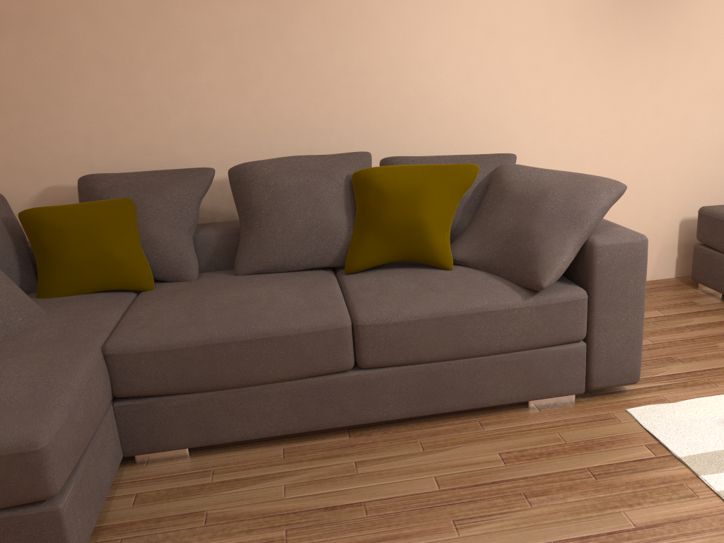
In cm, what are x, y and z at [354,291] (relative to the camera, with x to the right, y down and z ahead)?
(-3, 9, 285)

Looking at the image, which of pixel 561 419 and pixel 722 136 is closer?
pixel 561 419

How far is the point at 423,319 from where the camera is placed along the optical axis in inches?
102

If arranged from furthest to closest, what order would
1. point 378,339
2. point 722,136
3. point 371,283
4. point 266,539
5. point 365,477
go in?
point 722,136
point 371,283
point 378,339
point 365,477
point 266,539

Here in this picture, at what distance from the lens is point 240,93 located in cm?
363

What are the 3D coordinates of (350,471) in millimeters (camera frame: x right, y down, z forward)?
(-46, 790, 2472)

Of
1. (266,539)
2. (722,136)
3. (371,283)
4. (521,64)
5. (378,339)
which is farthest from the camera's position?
(722,136)

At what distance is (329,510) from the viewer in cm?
226

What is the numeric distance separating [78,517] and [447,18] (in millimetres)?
3147

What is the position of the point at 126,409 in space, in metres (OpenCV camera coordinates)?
(-0.95, 0.56, 2.54)

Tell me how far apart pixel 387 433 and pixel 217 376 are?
773mm

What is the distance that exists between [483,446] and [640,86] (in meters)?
2.65

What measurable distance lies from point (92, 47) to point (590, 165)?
3064 millimetres

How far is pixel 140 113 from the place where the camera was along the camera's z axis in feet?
11.8

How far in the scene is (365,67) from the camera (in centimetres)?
369

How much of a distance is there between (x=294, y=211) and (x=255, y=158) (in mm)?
751

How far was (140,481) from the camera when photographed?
2514mm

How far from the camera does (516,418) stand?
2.76 metres

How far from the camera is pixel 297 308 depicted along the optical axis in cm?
267

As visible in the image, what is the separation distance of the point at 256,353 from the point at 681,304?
276cm

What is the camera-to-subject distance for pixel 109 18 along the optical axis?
3.43 m

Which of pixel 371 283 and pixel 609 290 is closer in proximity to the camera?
pixel 609 290

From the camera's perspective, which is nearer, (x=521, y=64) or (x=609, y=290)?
(x=609, y=290)
